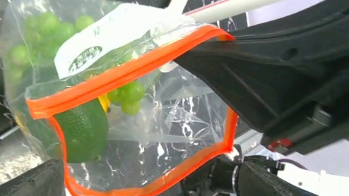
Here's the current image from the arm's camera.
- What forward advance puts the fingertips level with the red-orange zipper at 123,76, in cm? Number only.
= 4.8
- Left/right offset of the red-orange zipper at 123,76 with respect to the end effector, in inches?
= left 0.6
